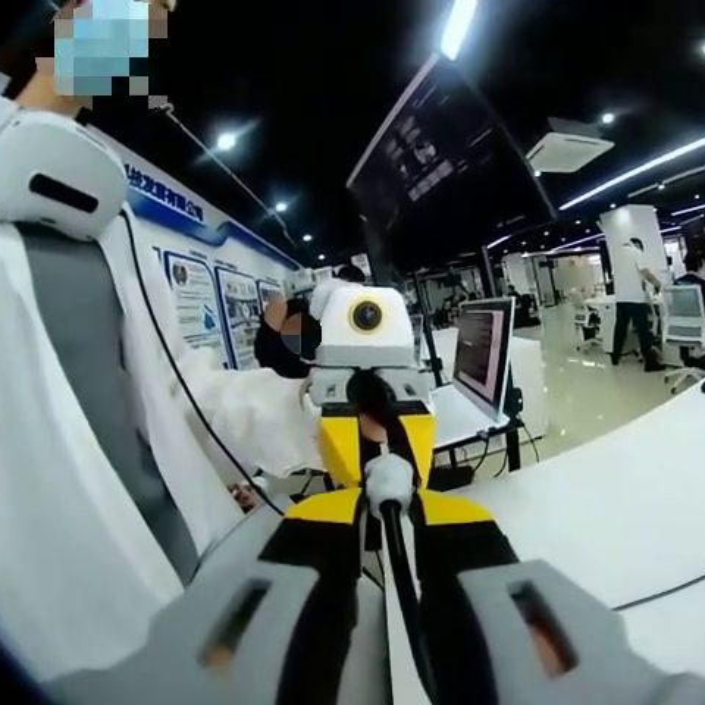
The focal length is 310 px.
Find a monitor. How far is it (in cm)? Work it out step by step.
Pixel: (486, 322)
Endpoints: (477, 404), (487, 300)
Size in the image = sqrt((487 - 477)**2 + (404 - 300)**2) = 104 px
Real size ~ 24.0 cm
Distance = focal length * real size / size in the image = 310 * 24.0 / 104 = 71.5 cm
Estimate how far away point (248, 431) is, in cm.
31.8
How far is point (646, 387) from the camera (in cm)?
225.3
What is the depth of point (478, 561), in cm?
6.1
